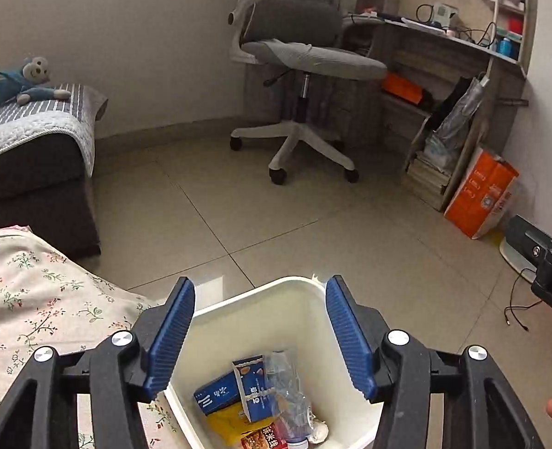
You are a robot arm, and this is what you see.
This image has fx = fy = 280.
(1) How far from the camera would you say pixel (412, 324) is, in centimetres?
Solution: Approx. 63.4 centimetres
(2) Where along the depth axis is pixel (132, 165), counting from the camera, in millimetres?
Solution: Approx. 1024 millimetres
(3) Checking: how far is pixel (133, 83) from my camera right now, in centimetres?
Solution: Approx. 96.1 centimetres
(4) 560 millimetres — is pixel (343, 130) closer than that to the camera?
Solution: No
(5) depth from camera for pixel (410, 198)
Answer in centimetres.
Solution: Approx. 112.1 centimetres
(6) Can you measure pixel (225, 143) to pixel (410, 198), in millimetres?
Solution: Approx. 865 millimetres
